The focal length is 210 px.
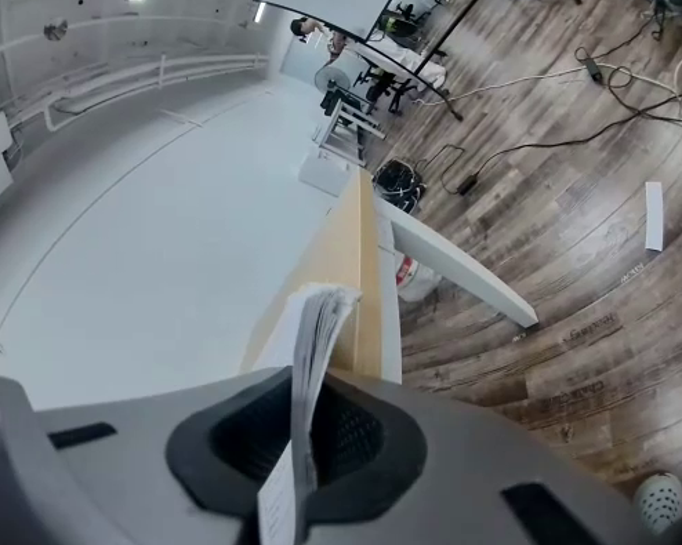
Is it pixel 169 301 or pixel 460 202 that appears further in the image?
pixel 460 202

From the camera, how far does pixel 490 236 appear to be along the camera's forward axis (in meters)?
0.873

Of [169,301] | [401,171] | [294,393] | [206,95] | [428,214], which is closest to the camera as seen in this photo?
[294,393]

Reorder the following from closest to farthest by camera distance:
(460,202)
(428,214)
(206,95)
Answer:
(460,202) → (428,214) → (206,95)

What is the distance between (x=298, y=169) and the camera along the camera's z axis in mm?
2134

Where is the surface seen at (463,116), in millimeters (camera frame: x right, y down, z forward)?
(933, -1113, 1234)

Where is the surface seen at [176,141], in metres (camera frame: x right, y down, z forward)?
(-1.585, -1.317, 1.456)

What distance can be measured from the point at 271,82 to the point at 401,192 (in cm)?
488.7

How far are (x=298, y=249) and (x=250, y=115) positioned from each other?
7.954 ft

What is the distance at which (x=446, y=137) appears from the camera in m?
1.367

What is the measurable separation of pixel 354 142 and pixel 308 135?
3.505 ft

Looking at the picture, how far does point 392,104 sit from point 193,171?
268.5cm

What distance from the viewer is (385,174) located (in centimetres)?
172.7

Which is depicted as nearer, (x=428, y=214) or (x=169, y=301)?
(x=169, y=301)

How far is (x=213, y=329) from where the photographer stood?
3.103 ft

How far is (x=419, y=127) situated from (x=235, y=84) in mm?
3668

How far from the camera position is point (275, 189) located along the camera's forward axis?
176.5cm

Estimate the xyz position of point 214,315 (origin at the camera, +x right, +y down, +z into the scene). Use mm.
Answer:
(-671, 237, 983)

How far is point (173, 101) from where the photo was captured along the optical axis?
1757 millimetres

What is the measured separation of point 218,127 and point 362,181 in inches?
104.40

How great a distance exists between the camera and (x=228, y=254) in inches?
47.60

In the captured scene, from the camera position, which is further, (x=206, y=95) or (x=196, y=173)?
(x=206, y=95)

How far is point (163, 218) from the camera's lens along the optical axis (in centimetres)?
106.7
